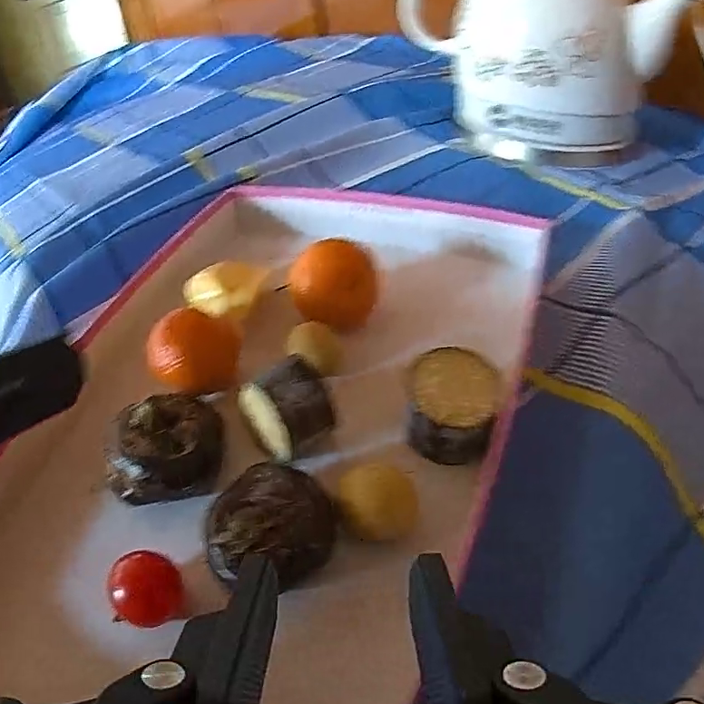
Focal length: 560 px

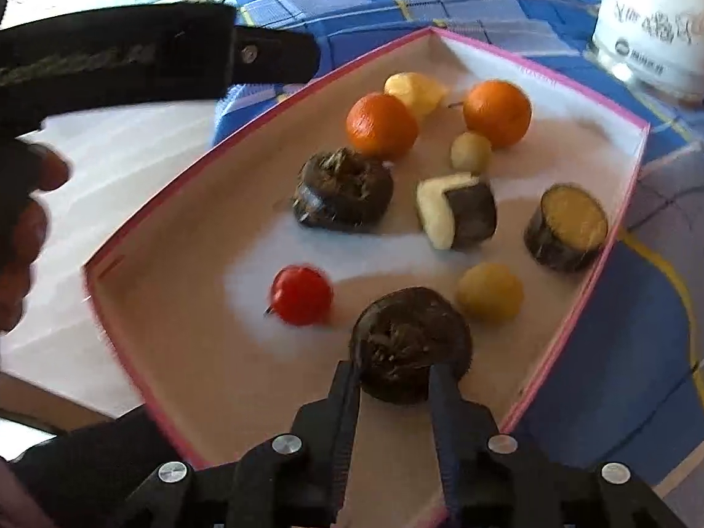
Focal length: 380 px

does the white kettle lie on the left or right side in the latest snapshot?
right
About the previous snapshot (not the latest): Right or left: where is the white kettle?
right
